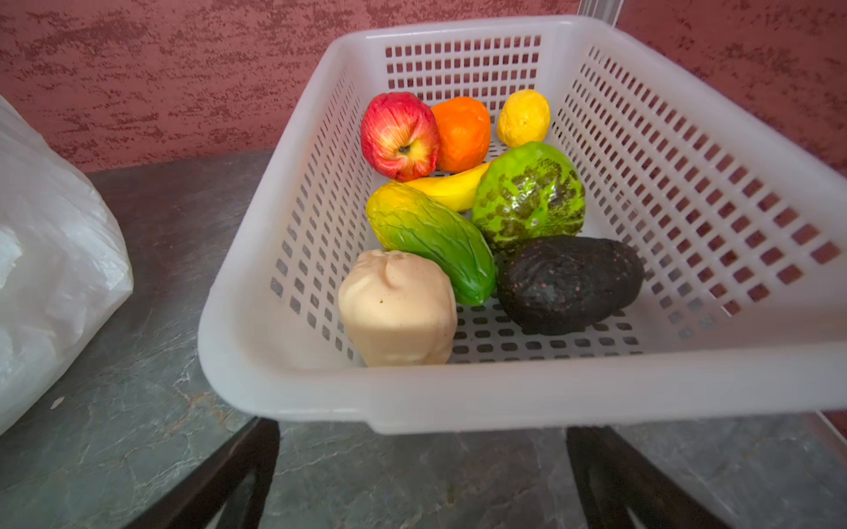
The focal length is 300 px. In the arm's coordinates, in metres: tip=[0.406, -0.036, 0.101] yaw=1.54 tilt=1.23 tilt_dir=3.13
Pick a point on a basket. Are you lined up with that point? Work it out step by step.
Basket: at (503, 403)
Going straight down, the gripper lands at: (420, 429)
Error right in the picture ≈ 0.026 m
Error up in the picture ≈ 0.004 m
Picture right, in the arm's axes = (cos(yaw), sin(yaw)) = (cos(1.54), sin(1.54)) = (0.031, 1.000)
Picture up, in the arm's axes = (-sin(yaw), cos(yaw)) = (-1.000, 0.031)
Move = error right × picture right + error up × picture up = 0.026 × (0.031, 1.000) + 0.004 × (-1.000, 0.031) = (-0.003, 0.026) m
Goal = tip + move = (0.406, -0.036) + (-0.003, 0.026) = (0.403, -0.010) m
Distance to move = √((-0.003)² + 0.026²) = 0.026 m
Lined up (within 0.02 m)? 0.026 ≥ 0.02, so no
